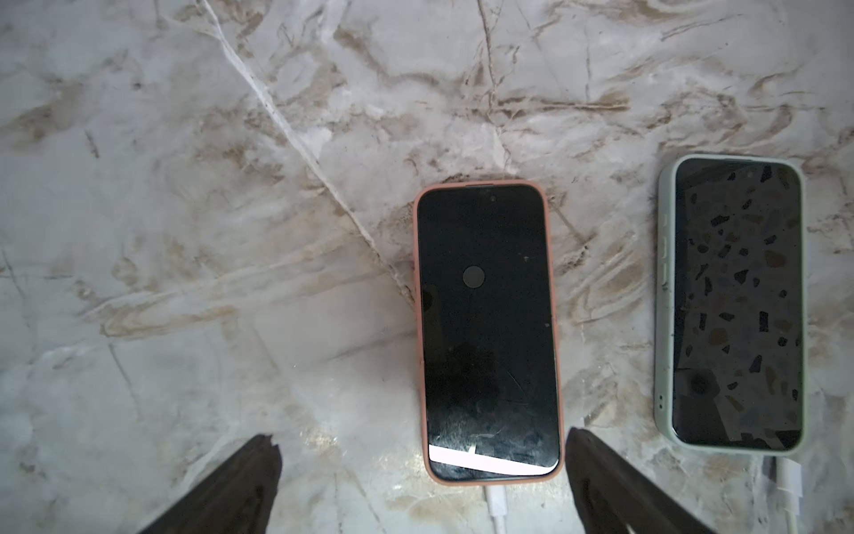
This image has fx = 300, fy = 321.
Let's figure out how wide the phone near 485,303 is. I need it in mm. 71mm or so.
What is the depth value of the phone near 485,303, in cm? Close to 15.6cm.
